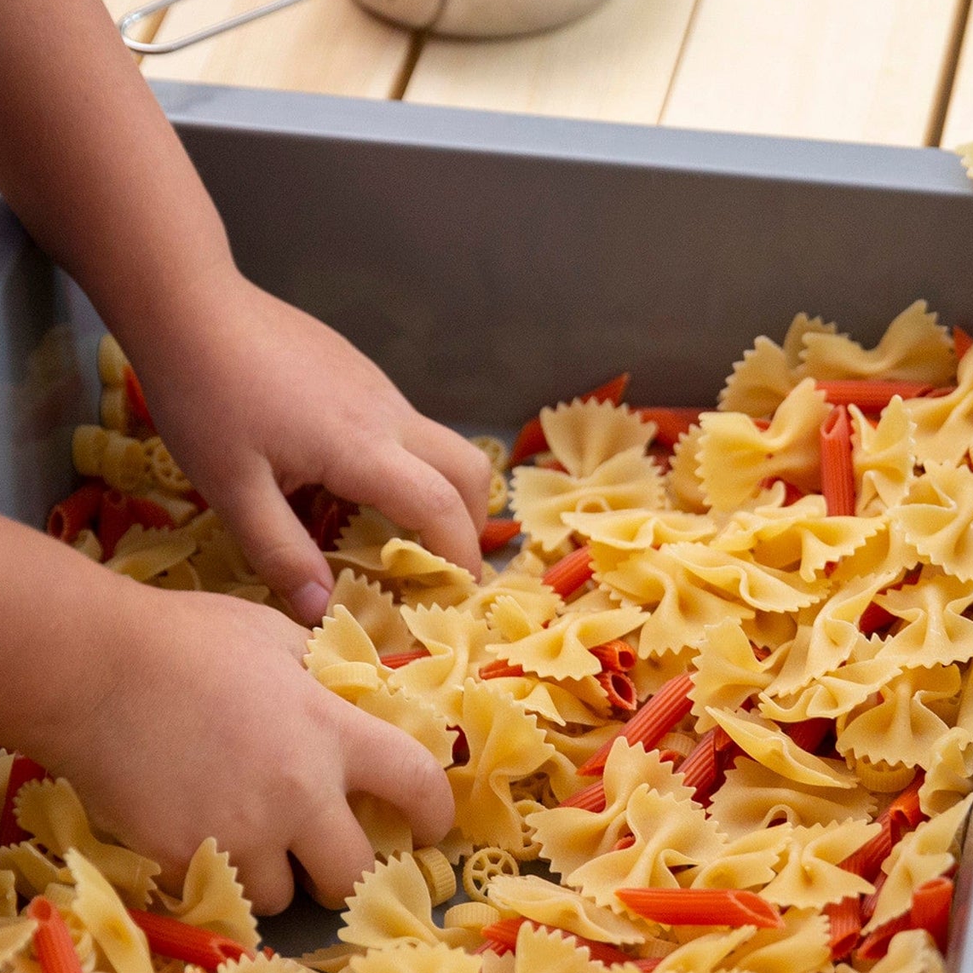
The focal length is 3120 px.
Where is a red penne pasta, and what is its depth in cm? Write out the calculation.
Pixel: (699, 908)
Opposite edges: (618, 900), (779, 916)
Size in pixels = √((779 - 618)² + (916 - 900)²) = 162 px
Real size ≈ 4.1 cm
Distance from the camera = focal length · real size / size in pixels = 3120 · 4.1 / 162 = 79.0 cm
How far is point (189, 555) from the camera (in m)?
0.94
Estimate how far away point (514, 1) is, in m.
1.01
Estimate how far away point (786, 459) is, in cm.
92.2
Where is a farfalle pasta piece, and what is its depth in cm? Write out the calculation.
Pixel: (497, 768)
Opposite edges: (494, 844), (500, 695)
Size in pixels = √((500 - 494)² + (844 - 695)²) = 149 px
Real size ≈ 4.1 cm
Distance from the camera = focal length · real size / size in pixels = 3120 · 4.1 / 149 = 85.9 cm
